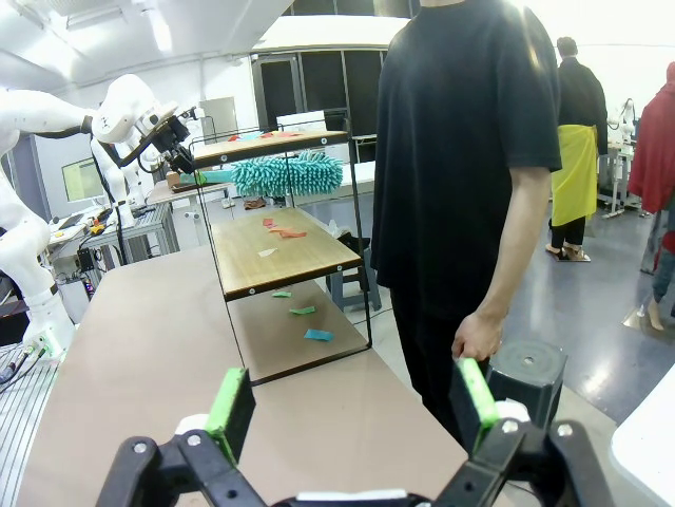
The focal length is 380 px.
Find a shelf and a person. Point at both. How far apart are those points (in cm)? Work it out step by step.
Shelf: at (295, 264), depth: about 55.6 cm
Person: at (463, 158), depth: about 58.6 cm
Difference across the image: about 32.1 cm
Depth difference = 58.6 - 55.6 = 3.0 cm
Straight-line distance = sqrt(difference across the image^2 + depth difference^2) = sqrt(32.1^2 + 3.0^2) = 32.2 cm
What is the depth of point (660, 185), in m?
1.33
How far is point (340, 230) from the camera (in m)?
2.39
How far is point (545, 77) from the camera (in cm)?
46.5
